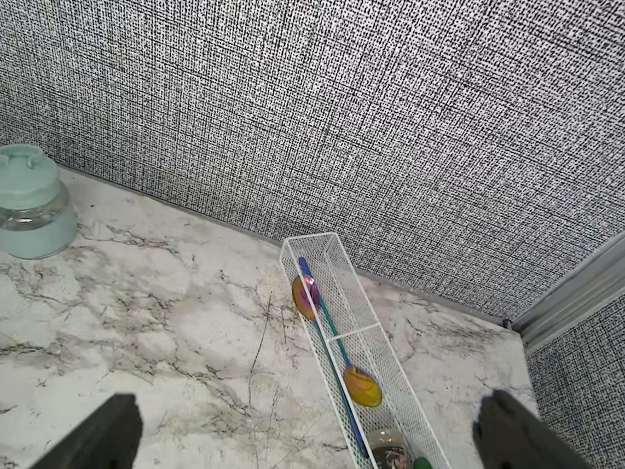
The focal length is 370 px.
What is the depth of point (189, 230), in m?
0.536
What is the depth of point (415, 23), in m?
0.376
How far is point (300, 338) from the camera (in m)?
0.477
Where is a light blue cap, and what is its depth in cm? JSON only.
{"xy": [18, 182], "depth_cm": 38.1}
